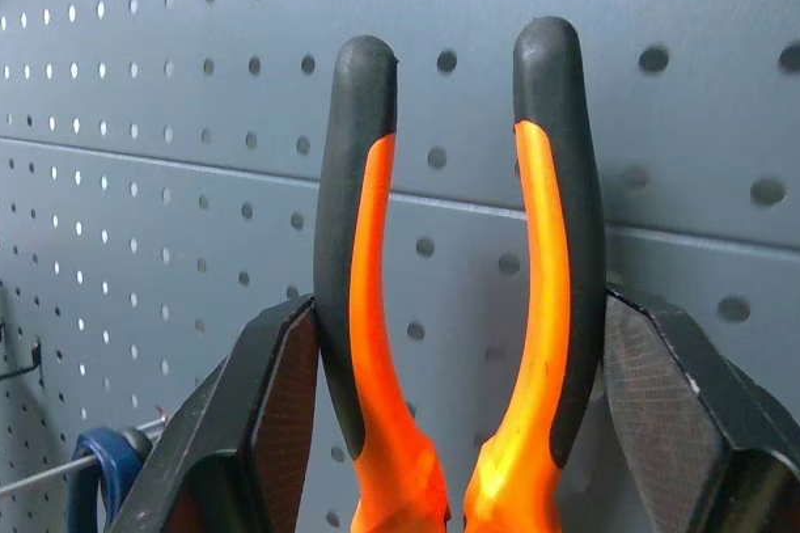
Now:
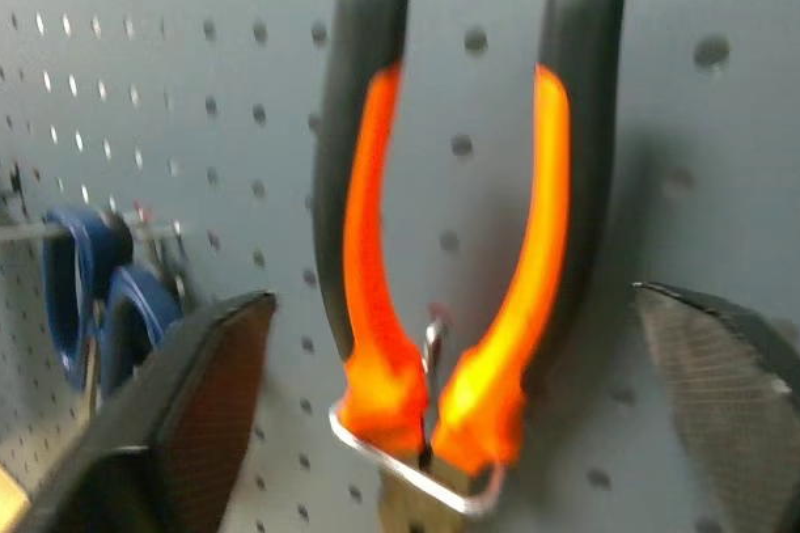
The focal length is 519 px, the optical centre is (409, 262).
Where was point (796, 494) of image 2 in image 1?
on the gripper
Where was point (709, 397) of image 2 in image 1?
on the gripper
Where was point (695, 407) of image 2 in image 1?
on the gripper
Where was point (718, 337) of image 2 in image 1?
on the gripper
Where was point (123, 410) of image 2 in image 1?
on the gripper
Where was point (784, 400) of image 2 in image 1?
on the gripper
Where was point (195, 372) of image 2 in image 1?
on the gripper
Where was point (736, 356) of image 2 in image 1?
on the gripper
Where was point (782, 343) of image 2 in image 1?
on the gripper
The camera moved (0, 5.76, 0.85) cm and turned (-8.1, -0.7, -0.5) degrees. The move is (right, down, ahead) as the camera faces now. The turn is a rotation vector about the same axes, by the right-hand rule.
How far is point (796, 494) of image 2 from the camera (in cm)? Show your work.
Match in image 1: it moves with the camera, so can't triangulate
Estimated depth ≈ 6.3 cm
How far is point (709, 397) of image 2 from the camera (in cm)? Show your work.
Match in image 1: it moves with the camera, so can't triangulate
Estimated depth ≈ 8.0 cm
